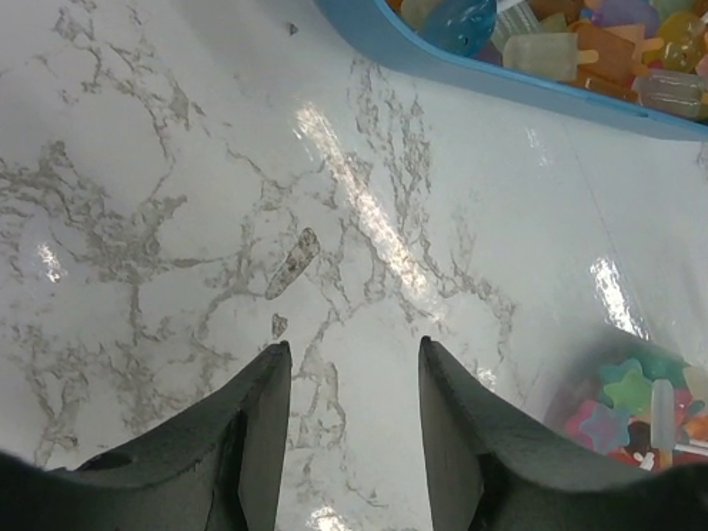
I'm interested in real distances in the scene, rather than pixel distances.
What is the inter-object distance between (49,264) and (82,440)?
0.186 ft

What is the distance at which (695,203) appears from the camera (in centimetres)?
24.8

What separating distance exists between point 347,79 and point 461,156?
0.162 feet

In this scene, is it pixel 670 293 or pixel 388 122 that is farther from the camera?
pixel 670 293

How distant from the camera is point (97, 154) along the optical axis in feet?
0.513

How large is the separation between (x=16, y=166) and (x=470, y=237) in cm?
14.6

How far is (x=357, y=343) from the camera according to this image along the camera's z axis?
20.1cm

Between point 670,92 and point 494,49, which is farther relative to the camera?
point 670,92

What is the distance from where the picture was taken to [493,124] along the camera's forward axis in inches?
7.87

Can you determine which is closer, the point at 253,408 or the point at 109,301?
the point at 253,408

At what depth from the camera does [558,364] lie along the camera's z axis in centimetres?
24.1

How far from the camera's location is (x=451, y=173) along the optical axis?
0.198 meters

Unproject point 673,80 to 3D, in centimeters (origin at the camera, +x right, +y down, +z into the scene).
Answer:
(11.1, -6.4, 19.4)

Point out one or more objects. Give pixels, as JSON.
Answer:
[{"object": "blue tray", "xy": [537, 77]}]

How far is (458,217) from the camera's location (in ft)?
0.670

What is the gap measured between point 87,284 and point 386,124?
0.105 metres

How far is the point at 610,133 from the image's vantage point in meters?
0.221

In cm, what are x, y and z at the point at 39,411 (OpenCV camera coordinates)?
(-9.5, 4.4, 16.6)
